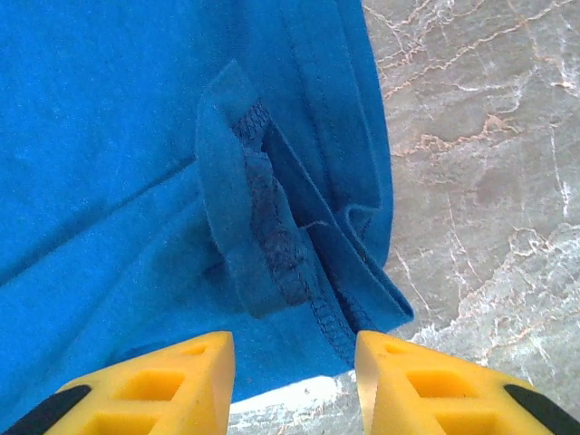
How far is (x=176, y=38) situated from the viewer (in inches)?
4.87

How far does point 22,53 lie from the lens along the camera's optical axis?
0.413 feet

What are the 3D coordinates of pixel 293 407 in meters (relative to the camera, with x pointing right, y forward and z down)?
(0.000, 0.141, 0.077)

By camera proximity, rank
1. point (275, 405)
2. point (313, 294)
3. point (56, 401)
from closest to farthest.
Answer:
point (56, 401)
point (313, 294)
point (275, 405)

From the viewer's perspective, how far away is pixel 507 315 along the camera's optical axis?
13.3 cm

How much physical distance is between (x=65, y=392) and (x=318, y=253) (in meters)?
0.082

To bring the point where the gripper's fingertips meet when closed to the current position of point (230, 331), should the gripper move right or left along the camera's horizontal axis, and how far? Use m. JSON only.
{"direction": "left", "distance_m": 0.023}

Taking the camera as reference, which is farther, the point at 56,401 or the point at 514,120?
the point at 514,120

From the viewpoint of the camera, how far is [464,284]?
0.434 feet

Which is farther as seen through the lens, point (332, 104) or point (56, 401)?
point (332, 104)

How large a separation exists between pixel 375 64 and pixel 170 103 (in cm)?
7.3

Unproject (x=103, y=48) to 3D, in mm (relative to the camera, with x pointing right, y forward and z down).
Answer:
(-68, 125, -59)

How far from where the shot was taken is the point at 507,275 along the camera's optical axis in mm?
131

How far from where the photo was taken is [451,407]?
0.058 meters

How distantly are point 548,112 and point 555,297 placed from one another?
6.8 cm

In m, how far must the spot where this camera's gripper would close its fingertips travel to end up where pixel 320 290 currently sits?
0.029

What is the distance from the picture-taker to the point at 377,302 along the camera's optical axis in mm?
124

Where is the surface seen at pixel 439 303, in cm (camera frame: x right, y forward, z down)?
(5.5, 13.4, 3.4)

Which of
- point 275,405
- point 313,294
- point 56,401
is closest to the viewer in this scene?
point 56,401

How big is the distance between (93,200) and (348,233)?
0.311 feet

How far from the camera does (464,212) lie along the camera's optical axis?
129 millimetres

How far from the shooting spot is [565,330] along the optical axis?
0.133 m

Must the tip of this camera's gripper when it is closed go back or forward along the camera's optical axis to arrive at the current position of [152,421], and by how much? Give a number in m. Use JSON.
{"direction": "back", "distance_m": 0.037}

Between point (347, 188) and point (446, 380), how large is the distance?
0.229ft

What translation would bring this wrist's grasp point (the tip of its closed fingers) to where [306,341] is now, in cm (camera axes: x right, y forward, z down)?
(0.4, 2.9, 0.8)
